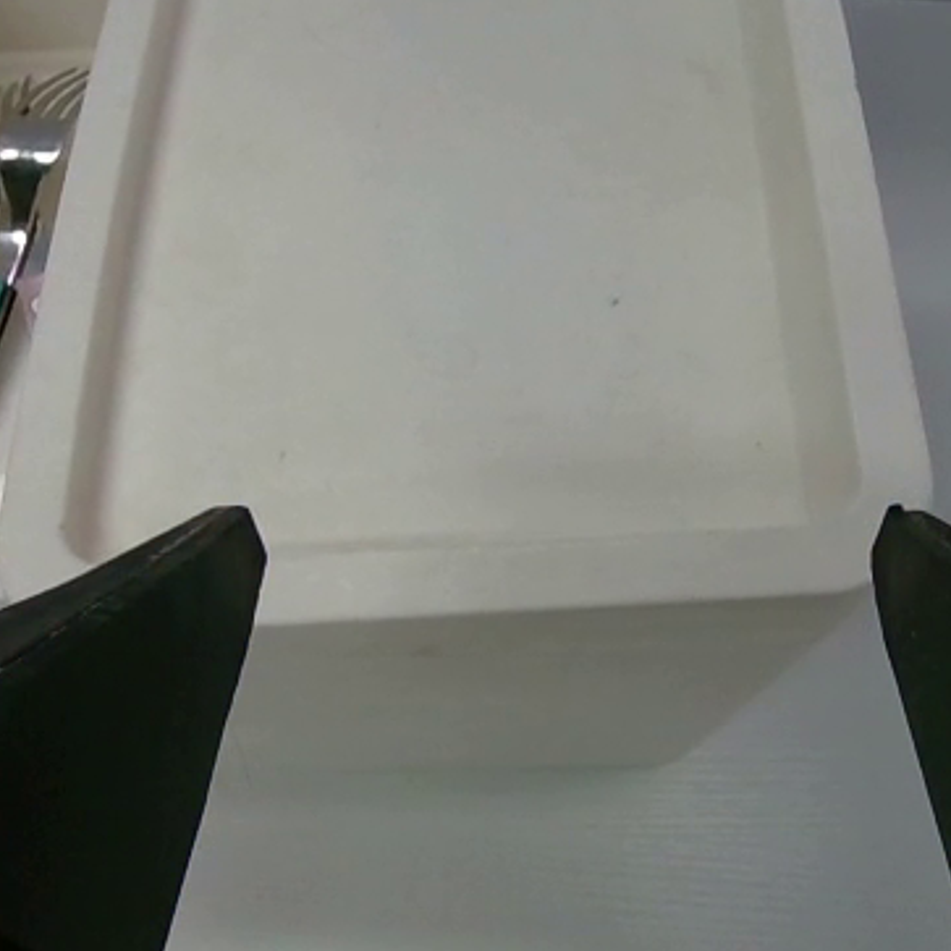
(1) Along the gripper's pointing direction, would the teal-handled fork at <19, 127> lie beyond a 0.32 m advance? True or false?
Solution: False
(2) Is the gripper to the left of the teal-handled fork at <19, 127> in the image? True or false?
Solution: False
